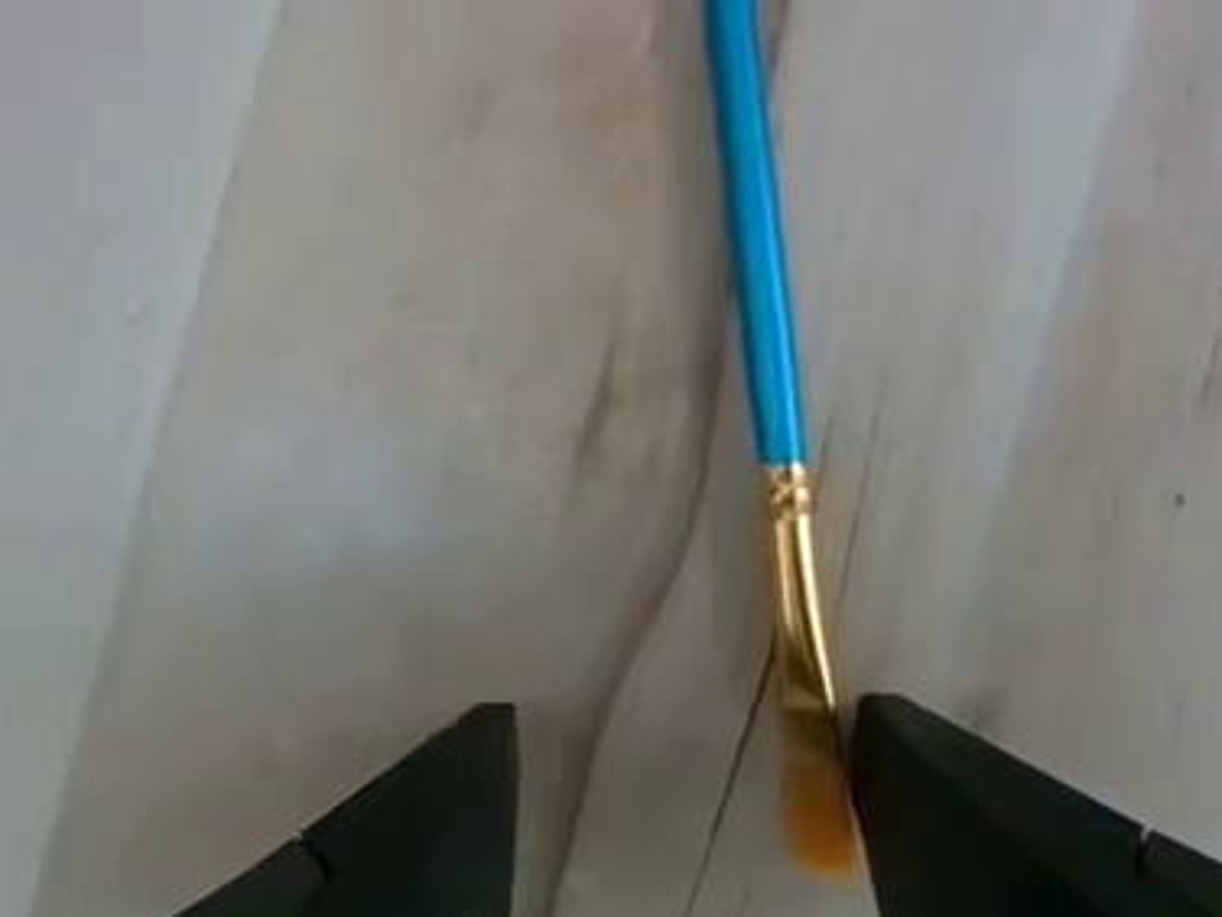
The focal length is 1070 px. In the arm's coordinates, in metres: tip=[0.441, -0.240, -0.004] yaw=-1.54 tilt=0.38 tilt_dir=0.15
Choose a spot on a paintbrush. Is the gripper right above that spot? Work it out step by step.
Paintbrush: at (752, 265)
Spot straight below the gripper: (713, 757)
Error right in the image ~ 0.004 m
Error up in the image ~ 0.049 m
Image right, in the arm's axes = (cos(yaw), sin(yaw)) = (cos(-1.54), sin(-1.54)) = (0.031, -1.000)
Image up, in the arm's axes = (-sin(yaw), cos(yaw)) = (1.000, 0.031)
Move = error right * image right + error up * image up = 0.004 * (0.031, -1.000) + 0.049 * (1.000, 0.031) = (0.049, -0.002) m
Target = tip + move = (0.441, -0.240) + (0.049, -0.002) = (0.490, -0.242) m
Distance to move = sqrt(0.049**2 + (-0.002)**2) = 0.049 m
Lined up (within 0.02 m)? 0.049 >= 0.02, so no
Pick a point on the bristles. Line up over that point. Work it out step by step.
Bristles: at (814, 798)
Spot straight below the gripper: (713, 757)
Error right in the image ~ 0.010 m
Error up in the image ~ -0.004 m
Image right, in the arm's axes = (cos(yaw), sin(yaw)) = (cos(-1.54), sin(-1.54)) = (0.031, -1.000)
Image up, in the arm's axes = (-sin(yaw), cos(yaw)) = (1.000, 0.031)
Move = error right * image right + error up * image up = 0.010 * (0.031, -1.000) + (-0.004) * (1.000, 0.031) = (-0.004, -0.010) m
Target = tip + move = (0.441, -0.240) + (-0.004, -0.010) = (0.437, -0.250) m
Distance to move = sqrt((-0.004)**2 + (-0.010)**2) = 0.011 m
Already lined up (within 0.02 m)? 0.011 < 0.02, so yes
